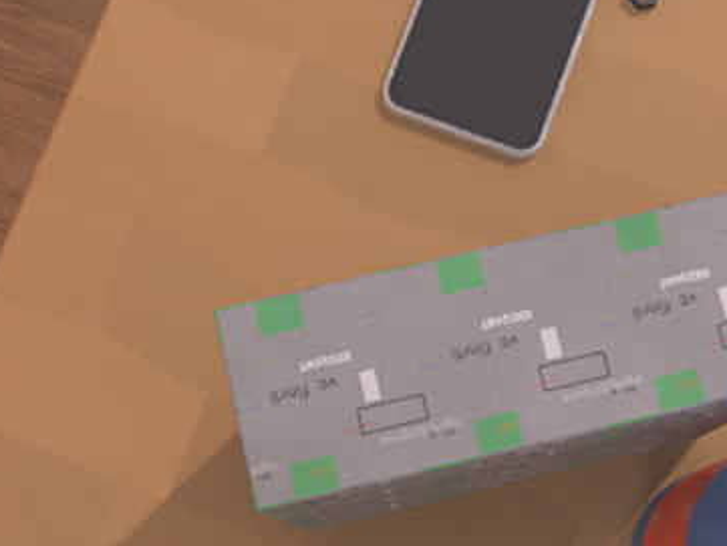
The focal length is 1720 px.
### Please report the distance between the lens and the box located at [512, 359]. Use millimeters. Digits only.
490

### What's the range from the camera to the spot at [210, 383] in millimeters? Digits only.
716

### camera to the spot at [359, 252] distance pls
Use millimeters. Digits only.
723

